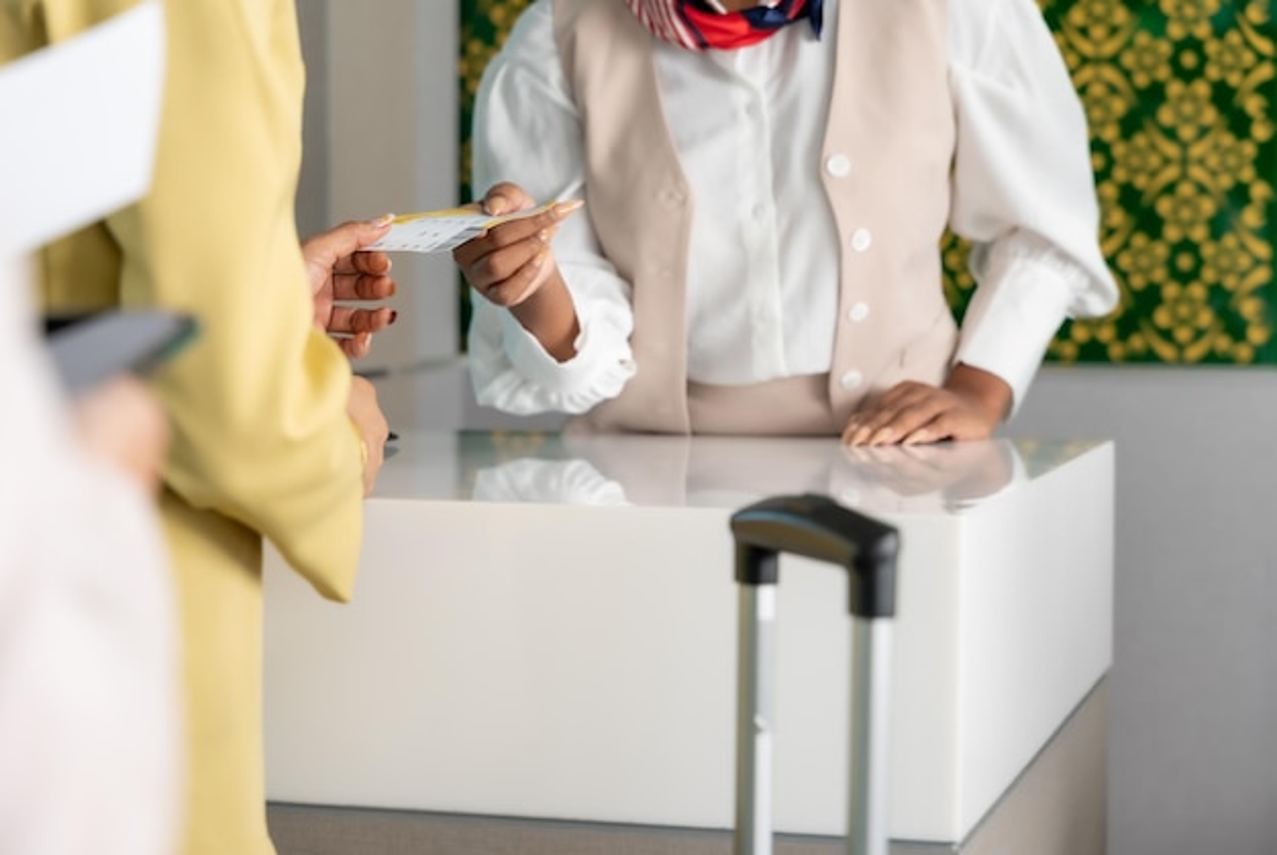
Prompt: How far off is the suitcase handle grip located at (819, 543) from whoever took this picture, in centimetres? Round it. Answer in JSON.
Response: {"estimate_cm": 235}

